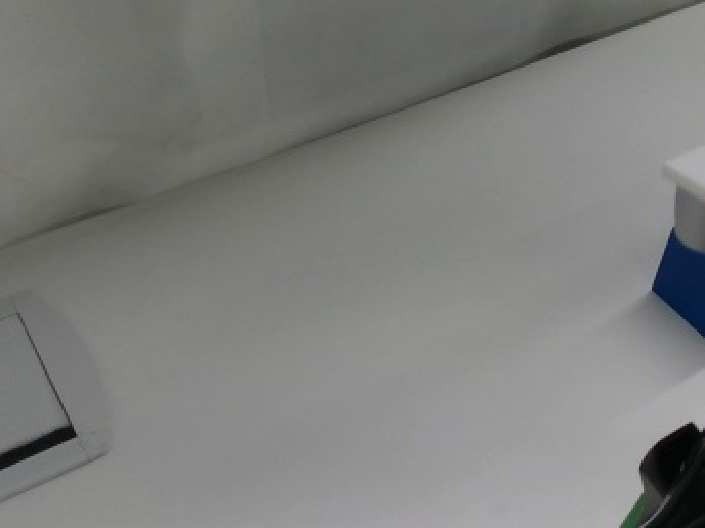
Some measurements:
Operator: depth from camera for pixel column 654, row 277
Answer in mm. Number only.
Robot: 492
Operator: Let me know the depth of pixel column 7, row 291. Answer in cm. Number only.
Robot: 52.1
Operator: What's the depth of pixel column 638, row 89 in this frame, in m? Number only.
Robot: 0.600
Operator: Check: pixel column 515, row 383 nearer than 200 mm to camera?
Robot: No
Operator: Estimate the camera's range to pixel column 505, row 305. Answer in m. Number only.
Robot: 0.486
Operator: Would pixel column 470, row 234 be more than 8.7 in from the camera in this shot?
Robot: Yes
